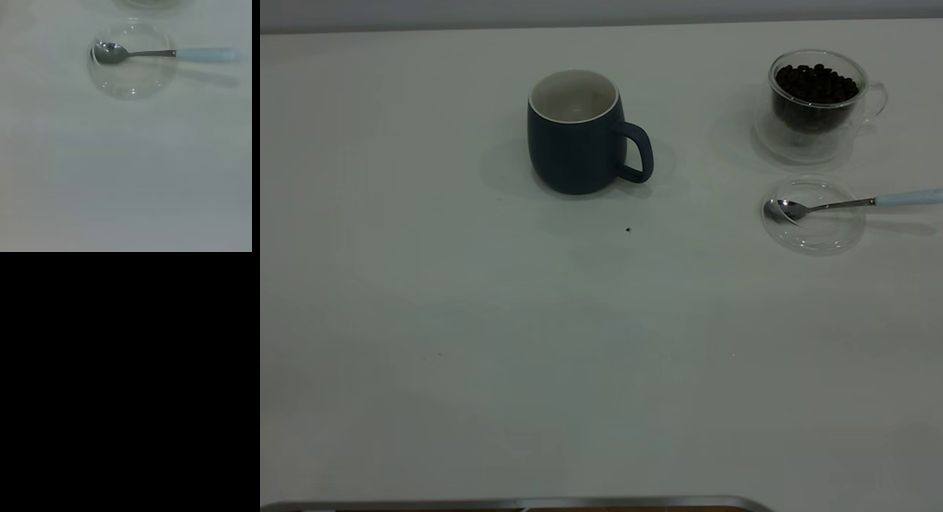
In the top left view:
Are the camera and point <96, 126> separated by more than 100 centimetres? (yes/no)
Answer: No.
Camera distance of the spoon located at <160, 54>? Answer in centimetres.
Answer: 56.9 centimetres.
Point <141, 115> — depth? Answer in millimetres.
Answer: 537 millimetres.
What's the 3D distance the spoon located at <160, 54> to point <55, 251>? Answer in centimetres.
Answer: 21.2 centimetres.
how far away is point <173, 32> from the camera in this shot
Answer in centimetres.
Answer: 58.1 centimetres.
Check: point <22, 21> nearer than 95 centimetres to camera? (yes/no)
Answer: Yes.
